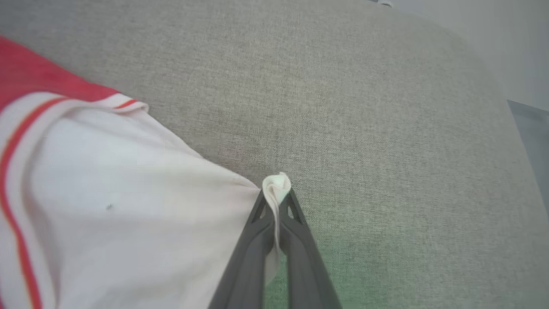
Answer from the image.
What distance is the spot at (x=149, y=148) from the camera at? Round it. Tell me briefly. Along the camera's viewing axis, the spot at (x=149, y=148) is 10cm out.
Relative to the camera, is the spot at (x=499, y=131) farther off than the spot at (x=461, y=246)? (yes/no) yes
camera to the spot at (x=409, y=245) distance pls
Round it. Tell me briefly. The depth of the spot at (x=409, y=245) is 12cm.
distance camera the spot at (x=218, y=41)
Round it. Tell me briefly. In camera coordinates, the spot at (x=218, y=41) has a depth of 16cm.
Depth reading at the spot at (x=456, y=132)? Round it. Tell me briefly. From where the picture was taken, the spot at (x=456, y=132) is about 17cm away.
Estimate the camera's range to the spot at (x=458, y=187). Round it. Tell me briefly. From the lens, the spot at (x=458, y=187) is about 15cm away.
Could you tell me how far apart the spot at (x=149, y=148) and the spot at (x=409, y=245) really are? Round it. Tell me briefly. The spot at (x=149, y=148) and the spot at (x=409, y=245) are 15cm apart.
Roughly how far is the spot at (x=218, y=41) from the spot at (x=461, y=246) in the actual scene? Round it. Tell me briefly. The distance from the spot at (x=218, y=41) to the spot at (x=461, y=246) is 21cm.
